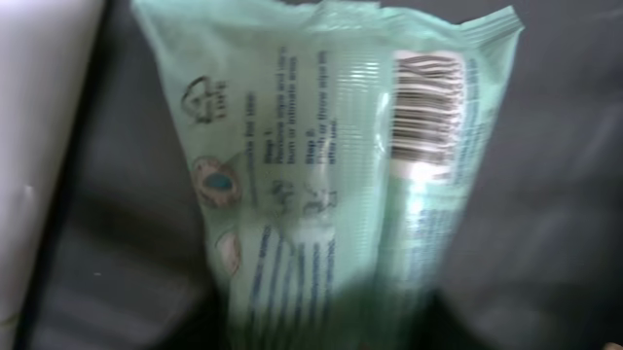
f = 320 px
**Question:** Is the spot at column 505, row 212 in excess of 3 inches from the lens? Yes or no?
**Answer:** yes

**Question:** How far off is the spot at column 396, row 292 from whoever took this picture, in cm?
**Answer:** 7.4

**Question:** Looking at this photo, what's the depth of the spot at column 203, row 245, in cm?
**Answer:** 10.1

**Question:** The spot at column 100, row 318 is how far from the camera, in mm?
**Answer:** 105

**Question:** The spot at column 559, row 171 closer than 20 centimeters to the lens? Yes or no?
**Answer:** yes

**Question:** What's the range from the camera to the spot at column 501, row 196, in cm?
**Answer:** 9.6

